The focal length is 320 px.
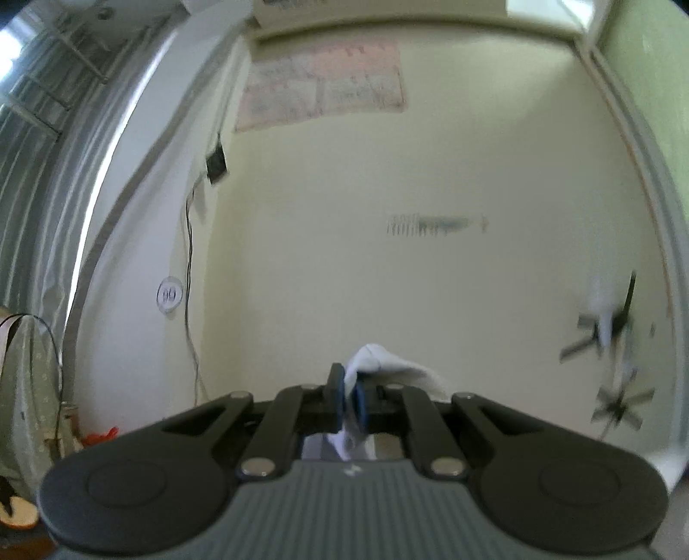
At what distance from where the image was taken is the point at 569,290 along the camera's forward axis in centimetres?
63.8

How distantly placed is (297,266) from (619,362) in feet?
2.660

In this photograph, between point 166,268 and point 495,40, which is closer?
point 166,268

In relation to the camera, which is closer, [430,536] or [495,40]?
[430,536]

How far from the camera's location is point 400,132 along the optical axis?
793 mm

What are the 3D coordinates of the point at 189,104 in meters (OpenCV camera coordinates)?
(-0.476, -0.576, 0.749)

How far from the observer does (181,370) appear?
0.684 metres

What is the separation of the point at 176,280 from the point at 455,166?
0.748m

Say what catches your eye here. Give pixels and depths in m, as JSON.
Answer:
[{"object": "pale wall", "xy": [344, 258], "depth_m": 0.746}]

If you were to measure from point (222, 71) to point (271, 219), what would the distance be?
567 millimetres

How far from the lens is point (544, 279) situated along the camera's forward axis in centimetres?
65.6

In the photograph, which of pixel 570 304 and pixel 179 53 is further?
pixel 179 53

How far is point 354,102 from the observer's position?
84.2 cm

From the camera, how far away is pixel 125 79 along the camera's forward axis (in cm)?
74.4

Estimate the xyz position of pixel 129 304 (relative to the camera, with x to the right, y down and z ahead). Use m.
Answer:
(-0.558, 0.016, 0.682)

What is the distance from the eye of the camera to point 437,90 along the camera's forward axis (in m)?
0.806

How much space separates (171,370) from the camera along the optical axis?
0.654 meters

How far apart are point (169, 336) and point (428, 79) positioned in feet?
3.359
